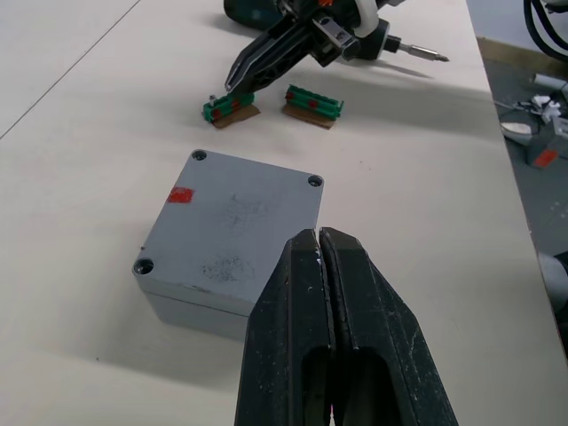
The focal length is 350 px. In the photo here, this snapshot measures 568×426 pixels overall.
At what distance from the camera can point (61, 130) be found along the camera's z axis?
26.4 cm

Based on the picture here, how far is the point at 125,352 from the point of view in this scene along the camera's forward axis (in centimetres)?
17.4

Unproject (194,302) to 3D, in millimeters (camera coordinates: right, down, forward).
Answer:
(-38, 39, 152)

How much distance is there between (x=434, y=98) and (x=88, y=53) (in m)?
0.337

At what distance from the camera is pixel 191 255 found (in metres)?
0.145

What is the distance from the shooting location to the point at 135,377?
6.60 inches

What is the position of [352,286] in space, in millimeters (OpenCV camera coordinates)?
(13, 14, 67)

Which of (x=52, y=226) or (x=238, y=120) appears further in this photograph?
(x=238, y=120)

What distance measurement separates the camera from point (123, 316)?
0.605 feet

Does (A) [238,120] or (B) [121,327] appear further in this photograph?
(A) [238,120]

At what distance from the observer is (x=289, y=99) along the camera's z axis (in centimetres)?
29.8

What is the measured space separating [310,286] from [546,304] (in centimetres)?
22.5

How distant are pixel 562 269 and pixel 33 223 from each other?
0.438m

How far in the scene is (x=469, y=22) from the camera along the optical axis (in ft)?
1.498

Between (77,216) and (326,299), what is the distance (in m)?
0.208

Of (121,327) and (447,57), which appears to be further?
(447,57)

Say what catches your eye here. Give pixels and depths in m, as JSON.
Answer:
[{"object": "lid", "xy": [234, 218], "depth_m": 0.159}]

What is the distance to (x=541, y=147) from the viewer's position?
1.104 m
